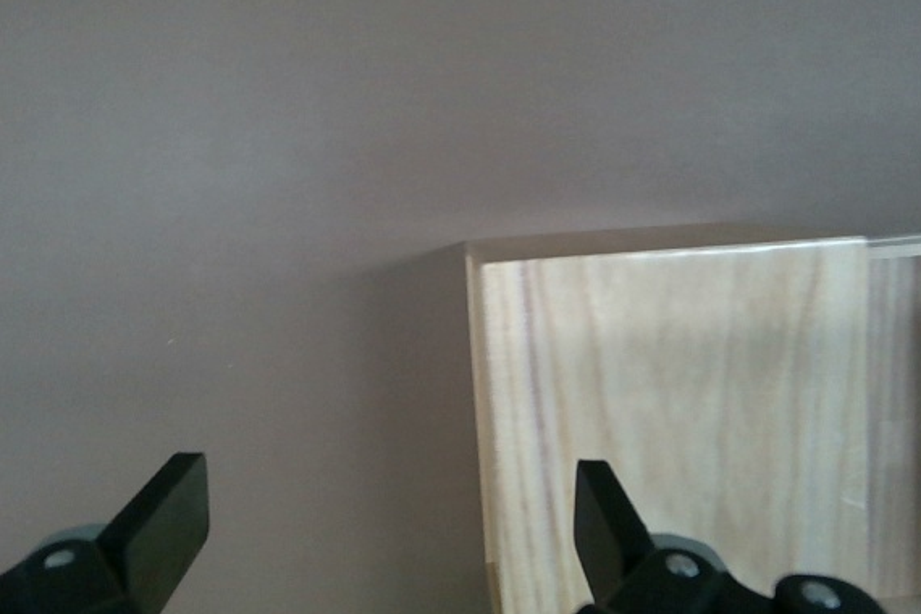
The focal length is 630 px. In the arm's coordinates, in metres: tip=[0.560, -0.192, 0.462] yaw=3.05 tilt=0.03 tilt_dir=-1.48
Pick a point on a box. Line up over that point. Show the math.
Box: pixel (685, 422)
Where the gripper would land: (425, 293)
Gap right in the image ≈ 0.181 m
Gap up in the image ≈ -0.069 m
Image right, in the arm's axes = (cos(yaw), sin(yaw)) = (cos(3.05), sin(3.05)) = (-0.996, 0.091)
Image up, in the arm's axes = (-sin(yaw), cos(yaw)) = (-0.091, -0.996)
Move = gap right × image right + gap up × image up = 0.181 × (-0.996, 0.091) + (-0.069) × (-0.091, -0.996) = (-0.174, 0.085) m
Goal = tip + move = (0.560, -0.192) + (-0.174, 0.085) = (0.386, -0.107) m
Length of the move = √((-0.174)² + 0.085²) = 0.194 m
Lined up to begin with (within 0.02 m)? 0.194 ≥ 0.02, so no
